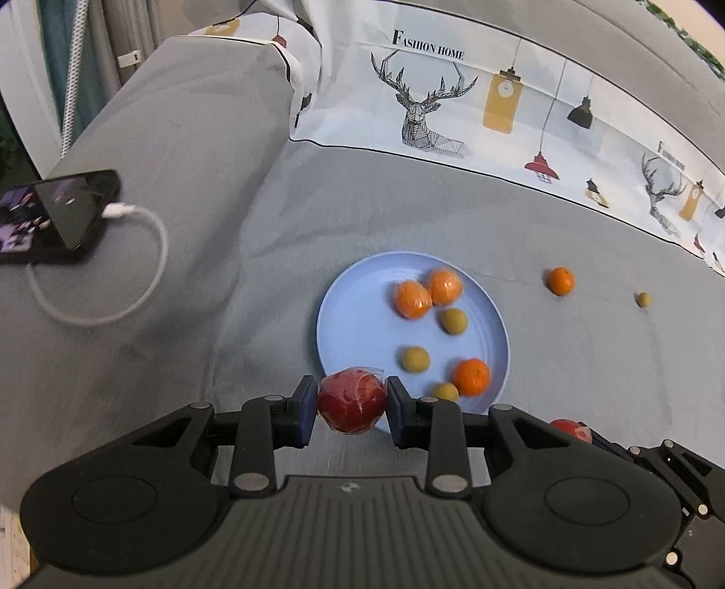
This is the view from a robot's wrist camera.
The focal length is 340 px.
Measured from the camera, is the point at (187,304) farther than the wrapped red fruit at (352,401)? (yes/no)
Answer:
yes
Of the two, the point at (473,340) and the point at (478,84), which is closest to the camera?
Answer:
point at (473,340)
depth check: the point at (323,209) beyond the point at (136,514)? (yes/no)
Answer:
yes
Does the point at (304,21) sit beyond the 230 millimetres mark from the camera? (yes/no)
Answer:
yes
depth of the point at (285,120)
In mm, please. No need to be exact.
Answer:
392
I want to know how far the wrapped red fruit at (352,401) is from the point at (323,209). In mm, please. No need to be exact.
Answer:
326
